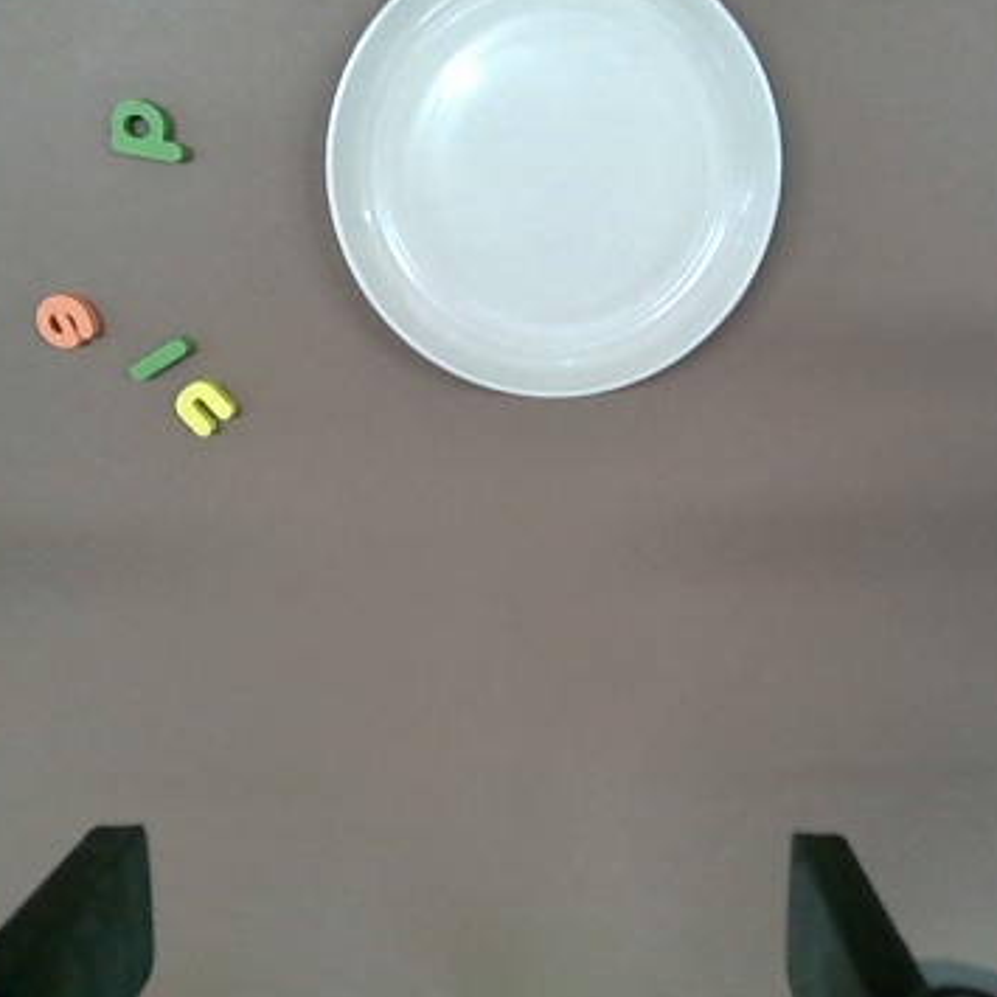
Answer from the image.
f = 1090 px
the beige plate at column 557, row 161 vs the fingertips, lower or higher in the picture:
Higher.
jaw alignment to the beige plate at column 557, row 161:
Right by 1.7 cm / up by 15.6 cm.
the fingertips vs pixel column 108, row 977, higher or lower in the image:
Higher.
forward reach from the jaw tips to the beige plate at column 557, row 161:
34.5 cm.
